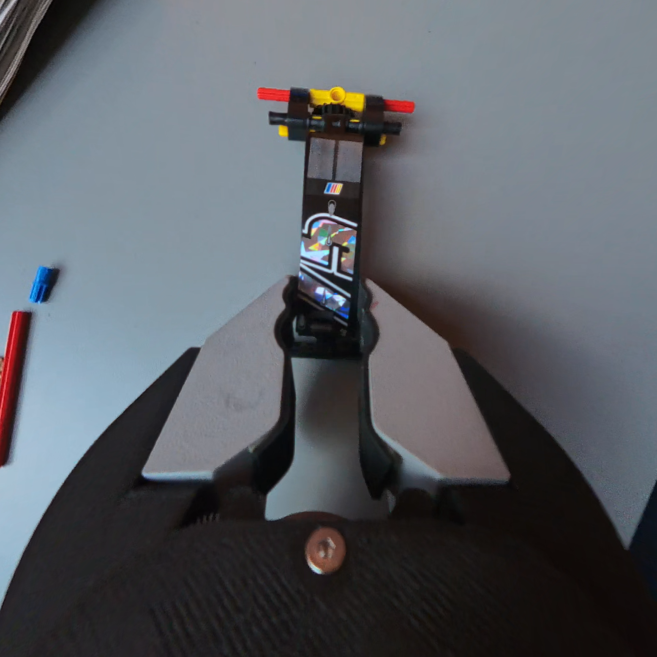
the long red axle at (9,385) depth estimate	14.1 centimeters
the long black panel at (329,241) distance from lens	13.6 centimeters
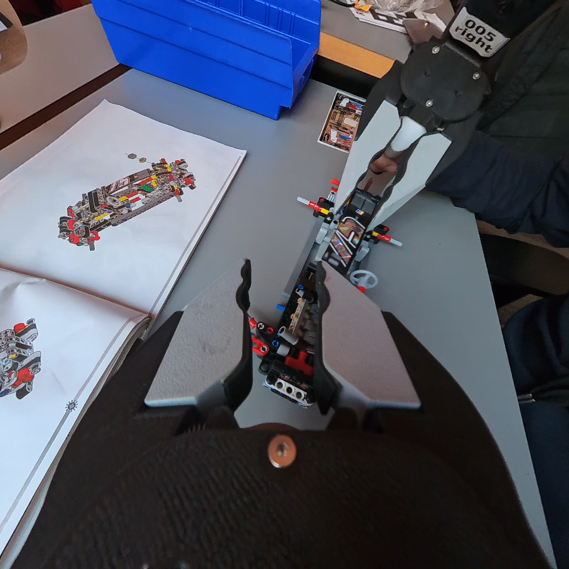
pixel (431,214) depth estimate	34.8 centimeters
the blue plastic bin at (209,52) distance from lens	32.8 centimeters
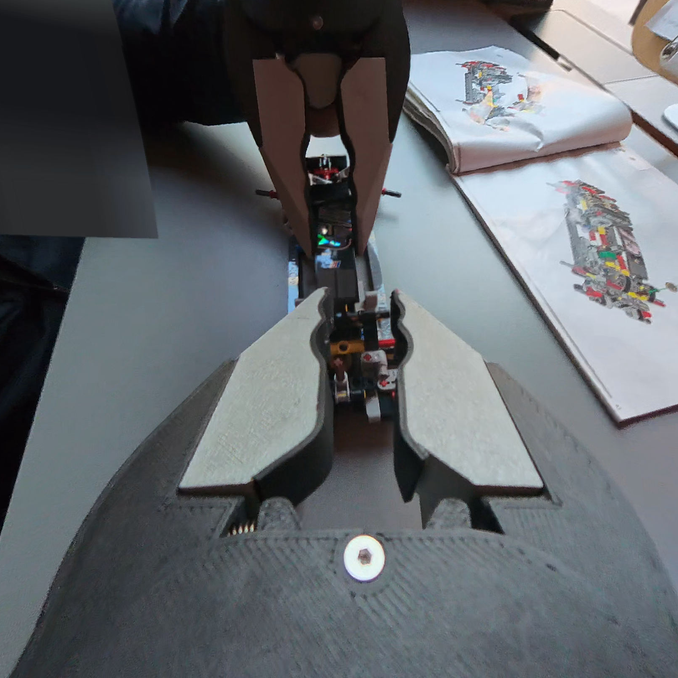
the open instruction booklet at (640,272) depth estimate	24.4 centimeters
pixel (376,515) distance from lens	18.6 centimeters
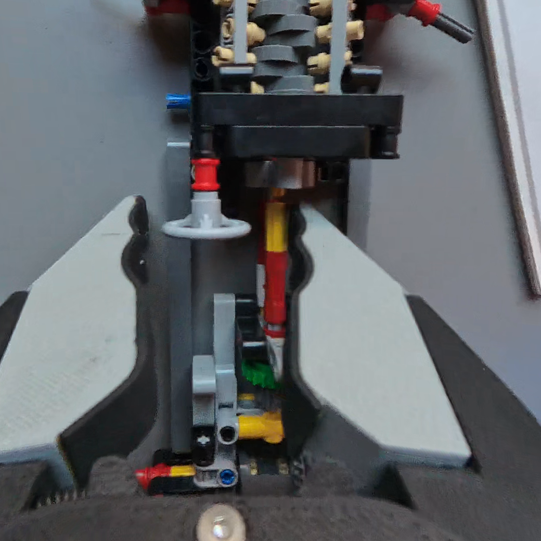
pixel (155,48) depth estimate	13.8 centimeters
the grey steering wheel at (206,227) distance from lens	11.1 centimeters
